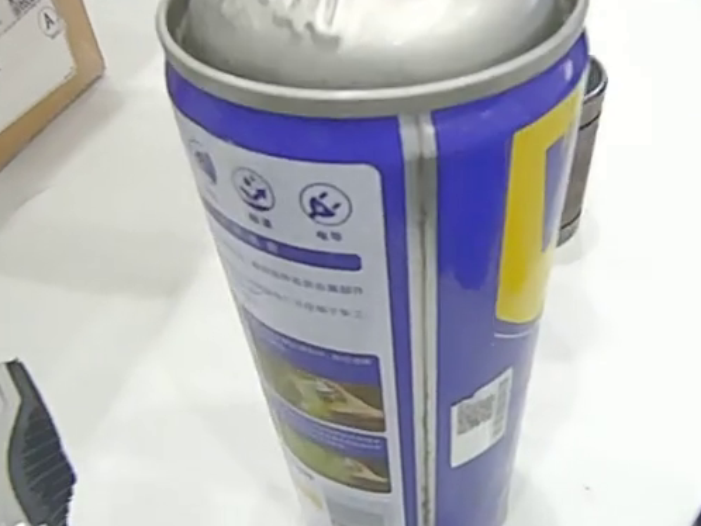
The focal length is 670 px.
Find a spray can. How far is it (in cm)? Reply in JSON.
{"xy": [379, 55], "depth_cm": 8.3}
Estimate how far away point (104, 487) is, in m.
0.221
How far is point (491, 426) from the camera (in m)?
0.143
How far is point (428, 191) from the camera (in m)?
0.092
